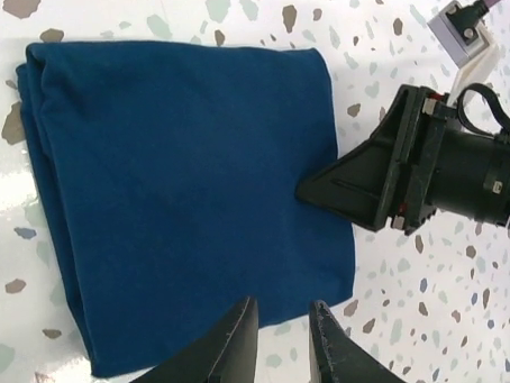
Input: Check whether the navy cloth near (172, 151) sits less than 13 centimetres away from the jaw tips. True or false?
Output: false
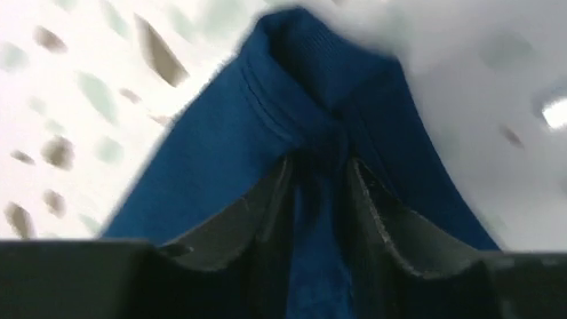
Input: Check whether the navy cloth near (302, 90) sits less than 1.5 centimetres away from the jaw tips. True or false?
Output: false
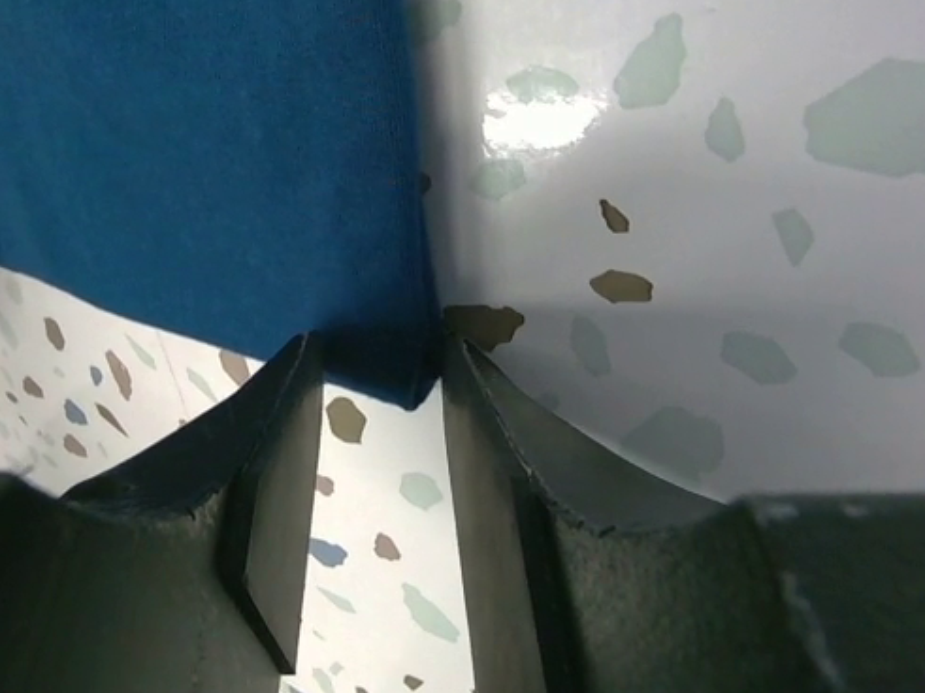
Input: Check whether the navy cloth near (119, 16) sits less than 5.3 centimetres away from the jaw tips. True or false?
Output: false
